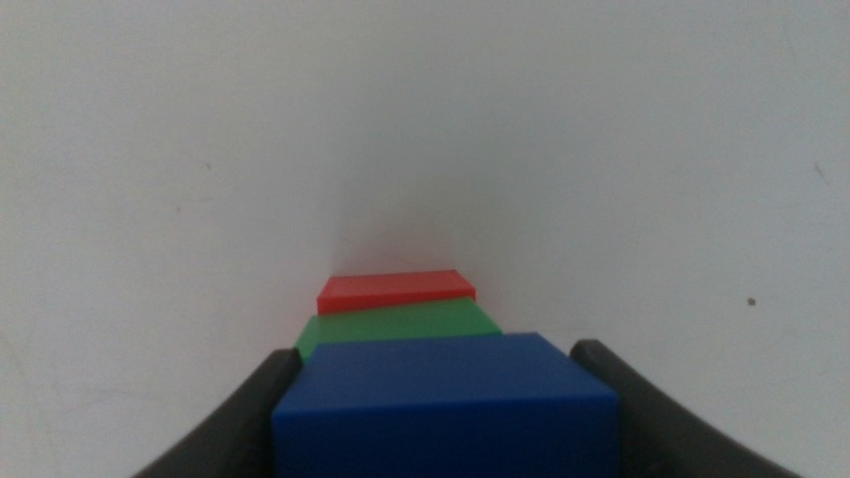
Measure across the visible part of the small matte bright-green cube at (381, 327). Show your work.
Real size ~ 5.9 cm
Endpoints: (299, 339), (486, 314)
Apparent size = sqrt((486 - 299)**2 + (339 - 314)**2) = 189 px
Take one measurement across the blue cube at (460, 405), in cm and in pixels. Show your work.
Real size ~ 5.3 cm
Endpoints: (278, 405), (616, 405)
Apparent size = 616 - 278 = 338 px
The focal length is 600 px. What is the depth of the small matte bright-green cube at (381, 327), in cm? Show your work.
Depth = focal length * real size / apparent size = 600 * 5.9 / 189 = 18.7 cm
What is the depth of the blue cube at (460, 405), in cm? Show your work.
Depth = focal length * real size / apparent size = 600 * 5.3 / 338 = 9.4 cm
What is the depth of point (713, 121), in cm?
24.0
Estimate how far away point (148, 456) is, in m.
0.234
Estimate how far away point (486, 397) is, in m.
0.095
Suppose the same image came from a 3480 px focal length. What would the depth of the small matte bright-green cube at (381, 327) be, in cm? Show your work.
Depth = focal length * real size / apparent size = 3480 * 5.9 / 189 = 108.6 cm
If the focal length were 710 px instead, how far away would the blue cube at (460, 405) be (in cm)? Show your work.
Depth = focal length * real size / apparent size = 710 * 5.3 / 338 = 11.1 cm
